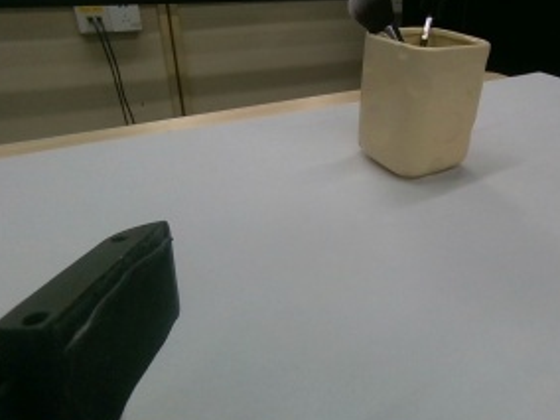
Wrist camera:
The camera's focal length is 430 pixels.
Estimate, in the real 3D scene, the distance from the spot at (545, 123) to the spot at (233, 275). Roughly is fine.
42 cm.
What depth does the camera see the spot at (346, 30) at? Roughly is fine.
172 cm.
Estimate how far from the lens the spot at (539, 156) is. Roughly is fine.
39 cm.
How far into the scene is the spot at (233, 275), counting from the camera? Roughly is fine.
26 cm.
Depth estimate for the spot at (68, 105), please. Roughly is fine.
140 cm.
